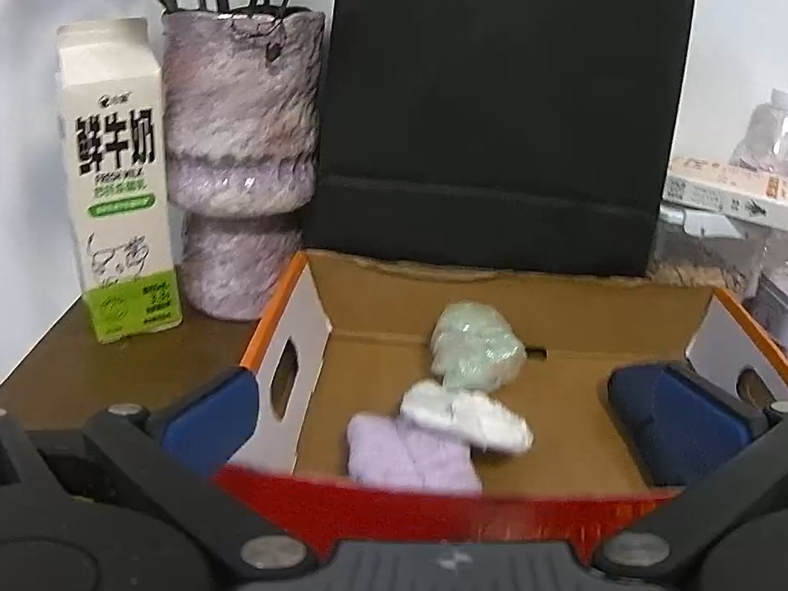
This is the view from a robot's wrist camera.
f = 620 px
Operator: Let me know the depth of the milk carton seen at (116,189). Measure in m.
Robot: 0.384 meters.
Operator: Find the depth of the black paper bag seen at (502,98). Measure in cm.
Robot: 42.2 centimeters.
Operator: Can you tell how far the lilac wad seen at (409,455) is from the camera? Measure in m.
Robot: 0.290 meters.
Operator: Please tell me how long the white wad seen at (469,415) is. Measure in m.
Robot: 0.075 meters.
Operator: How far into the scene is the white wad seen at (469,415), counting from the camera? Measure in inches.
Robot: 12.2 inches.
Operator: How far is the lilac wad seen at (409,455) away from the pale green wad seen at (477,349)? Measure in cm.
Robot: 11.2 centimeters.
